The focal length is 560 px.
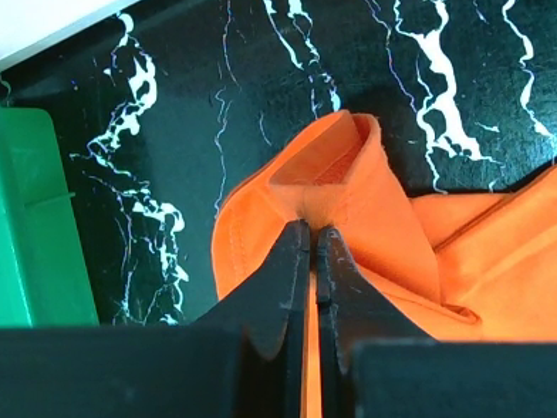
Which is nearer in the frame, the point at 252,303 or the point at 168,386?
the point at 168,386

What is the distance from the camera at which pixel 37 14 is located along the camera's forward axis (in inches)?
10.86

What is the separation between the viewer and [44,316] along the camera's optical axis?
274mm

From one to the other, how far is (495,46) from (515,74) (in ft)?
0.051

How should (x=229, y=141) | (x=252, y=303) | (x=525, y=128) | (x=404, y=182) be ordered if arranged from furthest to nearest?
(x=229, y=141) > (x=404, y=182) > (x=525, y=128) > (x=252, y=303)

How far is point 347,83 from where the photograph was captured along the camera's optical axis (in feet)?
0.853

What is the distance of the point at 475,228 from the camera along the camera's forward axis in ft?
0.808

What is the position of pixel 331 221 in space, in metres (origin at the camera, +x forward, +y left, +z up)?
(0.142, -0.014, -0.003)

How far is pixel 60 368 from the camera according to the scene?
0.113ft

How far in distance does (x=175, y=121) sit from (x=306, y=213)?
16.8cm

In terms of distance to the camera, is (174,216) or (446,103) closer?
(446,103)

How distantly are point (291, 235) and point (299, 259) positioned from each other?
1.8 cm

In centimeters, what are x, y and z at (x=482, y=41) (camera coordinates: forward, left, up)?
(23.7, -9.1, 7.5)

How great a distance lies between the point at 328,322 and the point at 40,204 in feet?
0.784

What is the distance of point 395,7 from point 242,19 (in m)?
0.076

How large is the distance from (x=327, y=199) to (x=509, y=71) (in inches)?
5.63

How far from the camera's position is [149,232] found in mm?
312

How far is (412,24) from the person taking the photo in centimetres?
24.5

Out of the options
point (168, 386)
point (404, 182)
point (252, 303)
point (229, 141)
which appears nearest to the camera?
point (168, 386)

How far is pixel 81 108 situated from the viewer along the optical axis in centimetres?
30.9

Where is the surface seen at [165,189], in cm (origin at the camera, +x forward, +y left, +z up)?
(30.3, 6.0, 1.1)

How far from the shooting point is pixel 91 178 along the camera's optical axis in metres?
0.317
